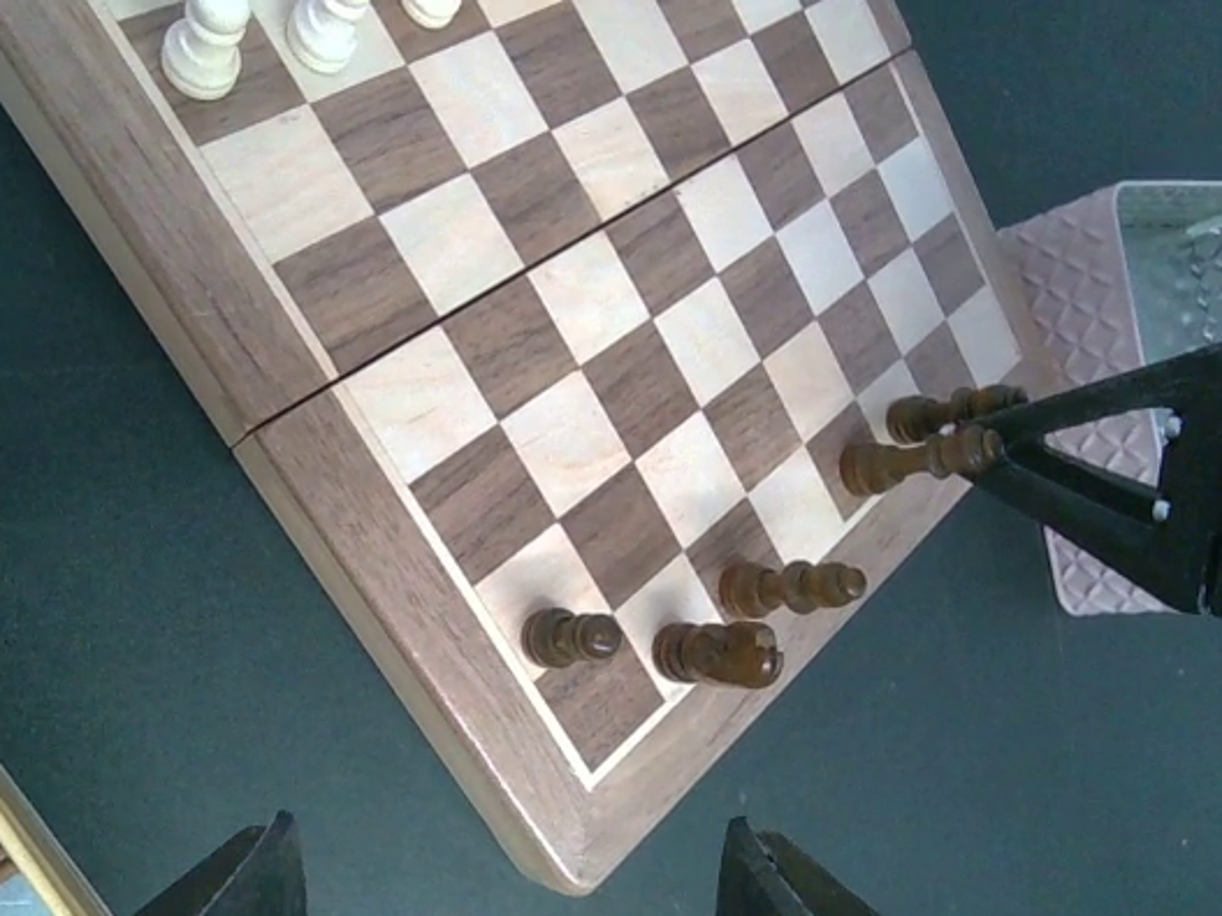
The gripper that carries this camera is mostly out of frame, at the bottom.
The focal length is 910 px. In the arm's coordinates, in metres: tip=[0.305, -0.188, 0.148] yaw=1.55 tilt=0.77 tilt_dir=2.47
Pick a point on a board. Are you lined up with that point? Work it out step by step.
Board: at (539, 302)
Going straight down, the gripper lands at: (221, 769)
Gap right in the image ≈ 0.070 m
Gap up in the image ≈ 0.120 m
Image right, in the arm's axes = (cos(yaw), sin(yaw)) = (cos(1.55), sin(1.55)) = (0.021, 1.000)
Image up, in the arm's axes = (-sin(yaw), cos(yaw)) = (-1.000, 0.021)
Move = gap right · image right + gap up · image up = 0.070 · (0.021, 1.000) + 0.120 · (-1.000, 0.021) = (-0.119, 0.073) m
Target = tip + move = (0.305, -0.188) + (-0.119, 0.073) = (0.186, -0.115) m
Distance to move = √((-0.119)² + 0.073²) = 0.140 m
Lined up (within 0.02 m)? 0.140 ≥ 0.02, so no
